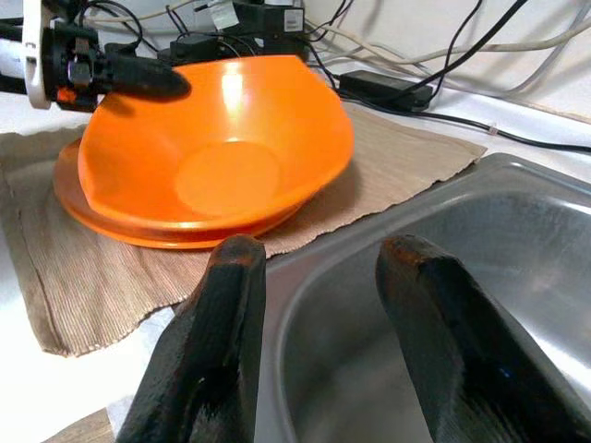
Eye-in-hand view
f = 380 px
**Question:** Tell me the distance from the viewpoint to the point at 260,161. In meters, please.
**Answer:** 0.326

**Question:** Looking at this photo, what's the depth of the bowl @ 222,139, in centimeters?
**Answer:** 34.9

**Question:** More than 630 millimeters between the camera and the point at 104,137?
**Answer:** nope

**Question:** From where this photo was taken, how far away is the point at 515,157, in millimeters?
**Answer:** 396

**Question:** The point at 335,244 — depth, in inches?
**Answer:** 10.6

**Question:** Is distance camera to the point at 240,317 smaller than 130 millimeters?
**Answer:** yep

